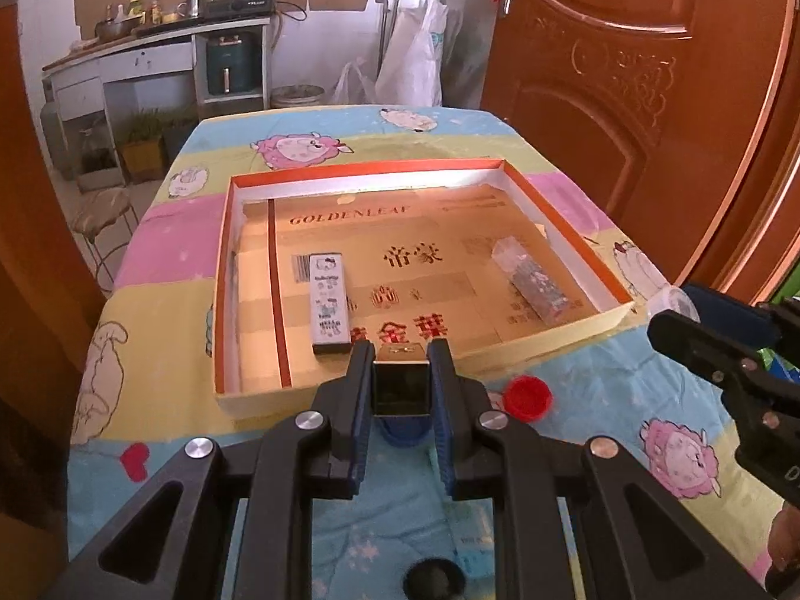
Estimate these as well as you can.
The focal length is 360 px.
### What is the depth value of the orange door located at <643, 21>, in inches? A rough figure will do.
about 18 inches

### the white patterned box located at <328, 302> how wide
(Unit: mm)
about 26 millimeters

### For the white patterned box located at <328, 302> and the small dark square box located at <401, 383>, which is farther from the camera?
the white patterned box

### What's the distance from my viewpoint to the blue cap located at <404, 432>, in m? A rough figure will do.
about 0.18 meters

